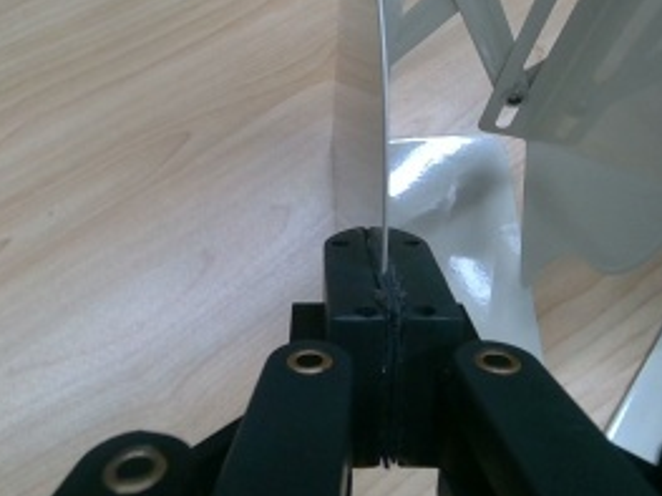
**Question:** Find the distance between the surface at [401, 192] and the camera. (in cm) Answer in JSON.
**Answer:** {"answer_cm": 26.6}

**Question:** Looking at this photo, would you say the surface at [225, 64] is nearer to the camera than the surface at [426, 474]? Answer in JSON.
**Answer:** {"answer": false}

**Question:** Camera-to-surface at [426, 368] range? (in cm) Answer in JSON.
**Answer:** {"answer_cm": 8.5}

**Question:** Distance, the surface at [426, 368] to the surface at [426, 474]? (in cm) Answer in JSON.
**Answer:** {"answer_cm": 15.5}

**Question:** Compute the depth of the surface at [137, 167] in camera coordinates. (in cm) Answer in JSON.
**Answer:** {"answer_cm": 26.6}

